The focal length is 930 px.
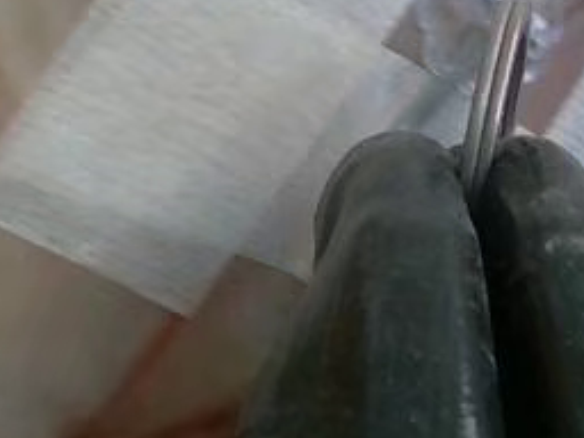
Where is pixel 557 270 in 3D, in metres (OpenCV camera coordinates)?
(0.019, 0.004, 0.066)

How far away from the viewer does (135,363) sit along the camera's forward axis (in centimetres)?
12.1

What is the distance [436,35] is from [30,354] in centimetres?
6.4

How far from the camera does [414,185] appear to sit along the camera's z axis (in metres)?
0.08

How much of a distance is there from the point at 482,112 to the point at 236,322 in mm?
43

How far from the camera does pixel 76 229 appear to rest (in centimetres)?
11.0

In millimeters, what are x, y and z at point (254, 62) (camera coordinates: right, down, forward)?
(-5, -19, 109)

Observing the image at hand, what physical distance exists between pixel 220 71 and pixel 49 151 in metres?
0.02

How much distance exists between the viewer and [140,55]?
0.341ft

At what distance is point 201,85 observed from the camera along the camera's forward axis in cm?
10.8

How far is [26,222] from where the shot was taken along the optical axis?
108 millimetres

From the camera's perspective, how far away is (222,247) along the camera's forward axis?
11.8cm

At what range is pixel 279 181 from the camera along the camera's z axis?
0.12 meters

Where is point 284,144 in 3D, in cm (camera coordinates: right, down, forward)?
(-0.1, -0.9, 11.5)

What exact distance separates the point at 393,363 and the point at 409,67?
0.217 feet

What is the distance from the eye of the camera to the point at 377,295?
63mm
